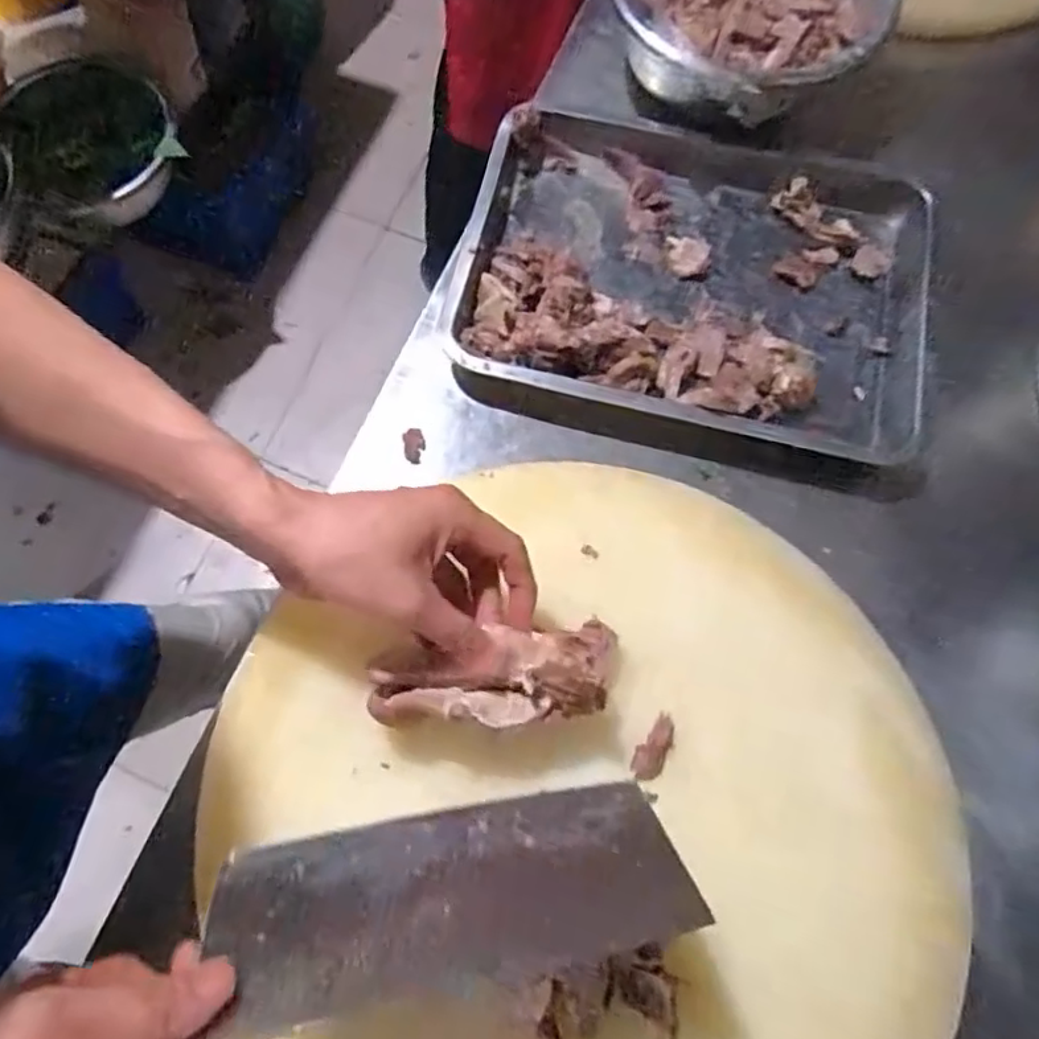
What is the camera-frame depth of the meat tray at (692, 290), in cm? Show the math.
Edge pixels: (470, 226), (928, 332)
Real size across the view ≈ 40.2 cm
Size in pixels = √((928 - 470)² + (332 - 226)²) = 470 px
Focal length ≈ 750 px
Distance = focal length · real size / size in pixels = 750 · 40.2 / 470 = 64.1 cm
